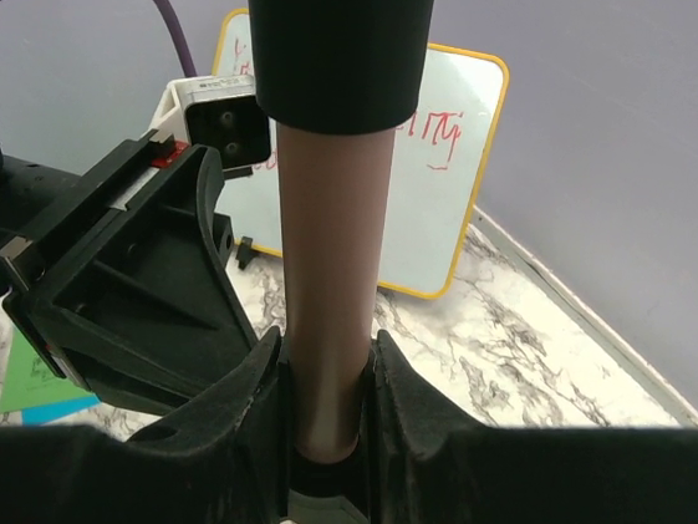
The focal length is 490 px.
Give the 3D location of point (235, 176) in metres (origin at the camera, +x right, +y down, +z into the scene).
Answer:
(-0.062, -0.047, 0.269)

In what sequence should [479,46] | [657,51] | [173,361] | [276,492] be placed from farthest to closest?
[479,46] > [657,51] > [173,361] > [276,492]

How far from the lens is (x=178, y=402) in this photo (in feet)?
0.537

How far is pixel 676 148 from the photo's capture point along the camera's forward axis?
0.474m

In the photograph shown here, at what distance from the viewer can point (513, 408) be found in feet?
1.623

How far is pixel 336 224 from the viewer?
0.080 m

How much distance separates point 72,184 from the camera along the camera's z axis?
19.7 cm

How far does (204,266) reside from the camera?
183 millimetres

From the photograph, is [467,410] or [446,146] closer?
[467,410]

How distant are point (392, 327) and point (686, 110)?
36.4cm

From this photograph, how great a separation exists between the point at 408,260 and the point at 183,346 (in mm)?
424

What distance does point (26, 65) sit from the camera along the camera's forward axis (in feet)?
1.860

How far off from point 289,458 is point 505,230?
0.654 meters

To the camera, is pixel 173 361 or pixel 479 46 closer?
pixel 173 361

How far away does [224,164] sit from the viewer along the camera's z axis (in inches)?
10.13

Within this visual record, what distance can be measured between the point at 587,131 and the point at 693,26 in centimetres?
14.2

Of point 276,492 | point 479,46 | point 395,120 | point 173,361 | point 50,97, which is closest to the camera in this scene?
point 395,120

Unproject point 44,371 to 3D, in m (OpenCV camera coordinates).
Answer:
(-0.303, 0.109, 0.481)

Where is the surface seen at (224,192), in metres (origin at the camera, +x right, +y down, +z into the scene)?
(-0.154, -0.086, 0.609)

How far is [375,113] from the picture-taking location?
6.9cm

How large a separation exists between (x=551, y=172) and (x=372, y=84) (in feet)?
2.020

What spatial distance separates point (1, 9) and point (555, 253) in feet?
2.324
